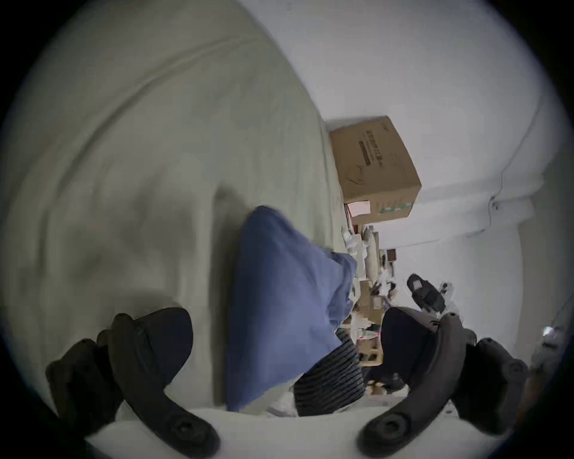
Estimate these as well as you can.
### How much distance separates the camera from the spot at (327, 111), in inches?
37.0 inches

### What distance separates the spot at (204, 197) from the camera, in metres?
0.117 metres

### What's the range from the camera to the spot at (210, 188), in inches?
4.9 inches

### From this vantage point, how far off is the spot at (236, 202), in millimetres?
150 millimetres

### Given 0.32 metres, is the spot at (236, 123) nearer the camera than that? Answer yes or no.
yes

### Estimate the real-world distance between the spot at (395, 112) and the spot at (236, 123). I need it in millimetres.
1287 millimetres

